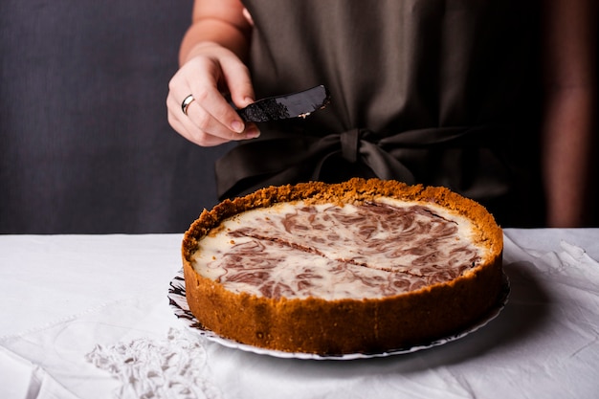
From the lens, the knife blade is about 40 inches away.
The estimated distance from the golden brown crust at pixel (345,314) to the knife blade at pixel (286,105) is 12 inches.
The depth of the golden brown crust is 31 inches.
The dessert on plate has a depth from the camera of 34 inches.
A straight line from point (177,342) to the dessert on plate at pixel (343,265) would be 6 inches long.
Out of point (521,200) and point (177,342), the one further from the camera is point (521,200).
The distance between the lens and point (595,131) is 49 inches.
